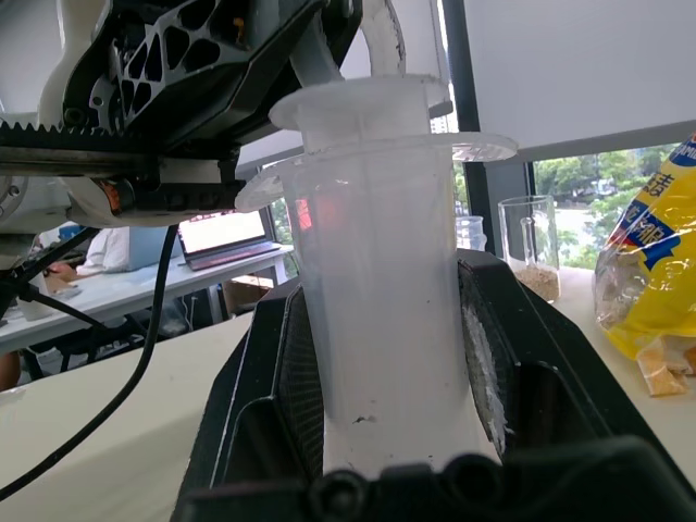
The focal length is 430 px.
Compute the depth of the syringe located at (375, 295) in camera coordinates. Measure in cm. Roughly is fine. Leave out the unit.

8

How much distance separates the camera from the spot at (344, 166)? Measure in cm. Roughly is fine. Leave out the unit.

8

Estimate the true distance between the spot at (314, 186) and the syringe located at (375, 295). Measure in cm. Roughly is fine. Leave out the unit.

2

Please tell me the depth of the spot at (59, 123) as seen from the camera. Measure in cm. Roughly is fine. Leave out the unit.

12

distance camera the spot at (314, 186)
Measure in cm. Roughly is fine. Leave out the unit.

8

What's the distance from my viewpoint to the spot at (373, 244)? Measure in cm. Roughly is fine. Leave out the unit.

8

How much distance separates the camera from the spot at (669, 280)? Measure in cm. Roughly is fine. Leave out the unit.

26

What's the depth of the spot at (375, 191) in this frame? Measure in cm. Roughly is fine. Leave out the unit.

8

